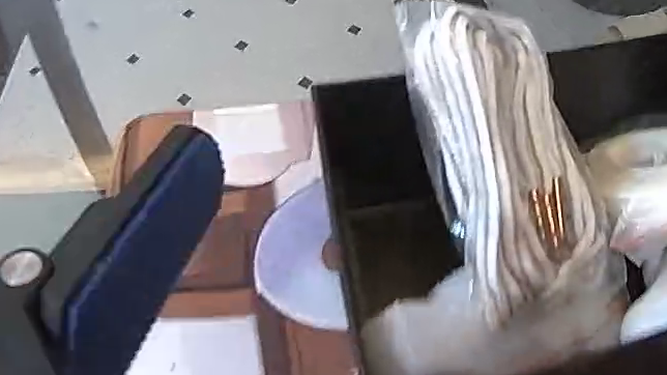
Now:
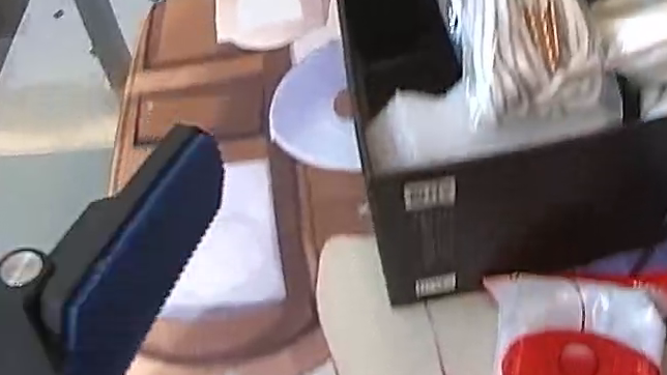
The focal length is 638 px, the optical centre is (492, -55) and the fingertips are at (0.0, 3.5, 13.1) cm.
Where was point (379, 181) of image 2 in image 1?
out of view
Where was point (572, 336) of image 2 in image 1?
out of view
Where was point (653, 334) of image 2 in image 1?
out of view
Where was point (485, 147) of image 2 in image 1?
[488, 355]
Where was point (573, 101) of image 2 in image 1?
[577, 286]
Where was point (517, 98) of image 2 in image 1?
[522, 301]
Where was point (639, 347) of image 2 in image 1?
out of view
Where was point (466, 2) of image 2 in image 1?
[468, 198]
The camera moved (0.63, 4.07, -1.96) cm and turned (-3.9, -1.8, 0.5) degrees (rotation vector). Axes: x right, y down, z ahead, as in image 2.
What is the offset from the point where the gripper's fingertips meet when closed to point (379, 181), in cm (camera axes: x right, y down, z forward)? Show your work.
In image 1: out of view, so can't triangulate
Depth by eye ≈ 14.0 cm
Right of the camera ≈ -2.6 cm
Down from the camera ≈ 5.5 cm
Offset = (right, down, depth) - fingertips = (-2.6, 5.5, 14.0) - (0.0, 3.5, 13.1) = (-2.6, 2.0, 0.9) cm
Between the fingers? no
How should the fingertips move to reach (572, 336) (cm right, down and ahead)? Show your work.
In image 1: out of view, so can't triangulate
Depth by eye ≈ 15.4 cm
Right of the camera ≈ 2.2 cm
Down from the camera ≈ 11.0 cm
Offset = (right, down, depth) - fingertips = (2.2, 11.0, 15.4) - (0.0, 3.5, 13.1) = (2.2, 7.5, 2.3) cm
Between the fingers? no
